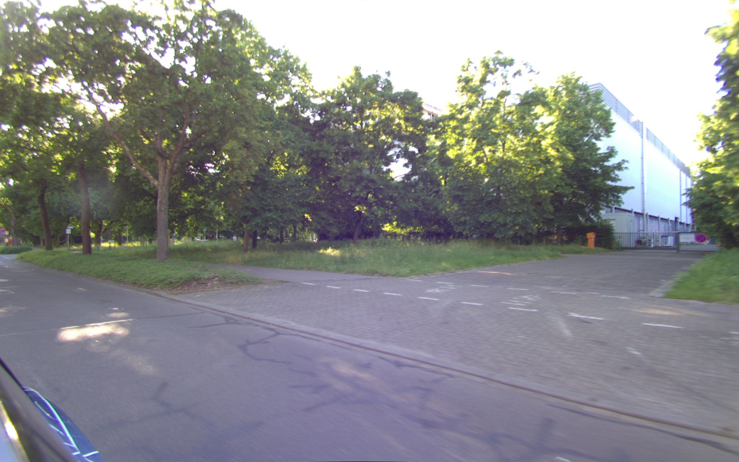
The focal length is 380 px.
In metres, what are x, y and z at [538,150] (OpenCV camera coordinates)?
(9.73, -4.30, 21.42)

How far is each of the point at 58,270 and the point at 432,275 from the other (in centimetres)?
1938

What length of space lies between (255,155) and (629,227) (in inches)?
1251

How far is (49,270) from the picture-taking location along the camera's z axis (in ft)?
68.3

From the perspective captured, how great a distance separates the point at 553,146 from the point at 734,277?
14286mm

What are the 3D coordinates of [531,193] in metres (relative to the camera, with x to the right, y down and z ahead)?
(9.02, -1.88, 20.63)

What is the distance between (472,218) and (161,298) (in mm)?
16194

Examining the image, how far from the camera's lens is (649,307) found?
682cm

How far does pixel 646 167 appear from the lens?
159ft

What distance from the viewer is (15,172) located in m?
27.3

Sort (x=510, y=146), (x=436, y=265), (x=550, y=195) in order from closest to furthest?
1. (x=436, y=265)
2. (x=550, y=195)
3. (x=510, y=146)

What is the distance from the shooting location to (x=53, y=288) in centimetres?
1263

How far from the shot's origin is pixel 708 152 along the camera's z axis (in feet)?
89.7

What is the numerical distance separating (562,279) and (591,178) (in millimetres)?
17730

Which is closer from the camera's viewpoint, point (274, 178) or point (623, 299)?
point (623, 299)

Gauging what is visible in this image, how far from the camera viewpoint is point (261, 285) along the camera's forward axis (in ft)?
37.0

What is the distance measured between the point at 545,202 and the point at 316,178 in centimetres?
1332

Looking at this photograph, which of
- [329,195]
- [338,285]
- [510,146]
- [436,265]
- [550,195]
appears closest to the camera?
[338,285]

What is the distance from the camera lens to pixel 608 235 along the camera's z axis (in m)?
27.6

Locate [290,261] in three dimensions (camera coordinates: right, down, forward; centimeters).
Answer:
(-334, 140, 1735)

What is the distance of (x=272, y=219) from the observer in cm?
1842

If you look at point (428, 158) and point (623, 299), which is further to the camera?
point (428, 158)

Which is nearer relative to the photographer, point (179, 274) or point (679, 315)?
point (679, 315)
